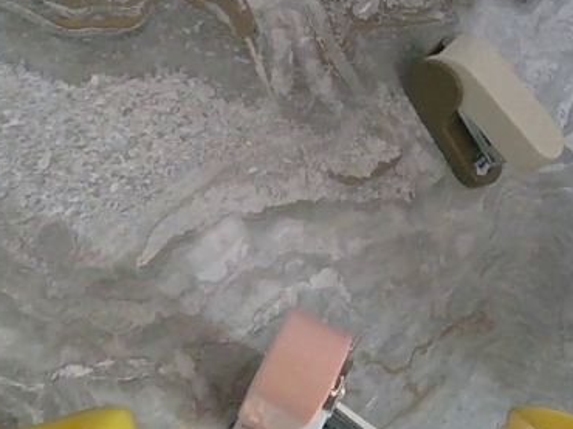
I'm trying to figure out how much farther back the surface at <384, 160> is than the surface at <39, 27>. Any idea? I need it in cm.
about 6.7cm

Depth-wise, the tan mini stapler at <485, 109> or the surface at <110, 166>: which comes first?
the surface at <110, 166>

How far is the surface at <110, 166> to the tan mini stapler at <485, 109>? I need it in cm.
about 14.5cm

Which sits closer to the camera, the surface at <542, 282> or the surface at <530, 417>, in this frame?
the surface at <530, 417>

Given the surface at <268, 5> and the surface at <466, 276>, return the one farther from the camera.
the surface at <466, 276>

